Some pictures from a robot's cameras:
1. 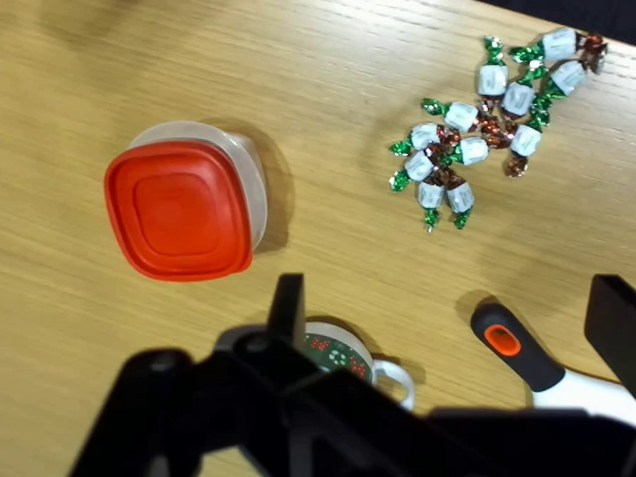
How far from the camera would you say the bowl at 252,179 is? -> 16.1 inches
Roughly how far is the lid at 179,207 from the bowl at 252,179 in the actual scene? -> 2.4 inches
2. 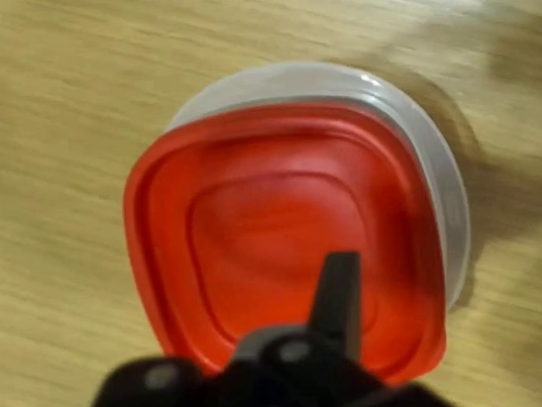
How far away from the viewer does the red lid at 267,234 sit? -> 10.9 inches
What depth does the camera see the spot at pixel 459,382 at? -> 14.4 inches
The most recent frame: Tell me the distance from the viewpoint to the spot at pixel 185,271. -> 11.5 inches
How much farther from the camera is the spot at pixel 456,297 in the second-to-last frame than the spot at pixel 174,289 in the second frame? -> 7.3 inches
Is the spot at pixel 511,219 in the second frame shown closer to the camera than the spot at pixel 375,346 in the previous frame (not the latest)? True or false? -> True
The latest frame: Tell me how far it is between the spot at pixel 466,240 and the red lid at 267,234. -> 2.9 inches
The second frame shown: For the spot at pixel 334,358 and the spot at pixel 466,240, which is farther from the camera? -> The spot at pixel 466,240
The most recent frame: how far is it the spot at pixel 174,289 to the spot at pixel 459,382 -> 6.2 inches
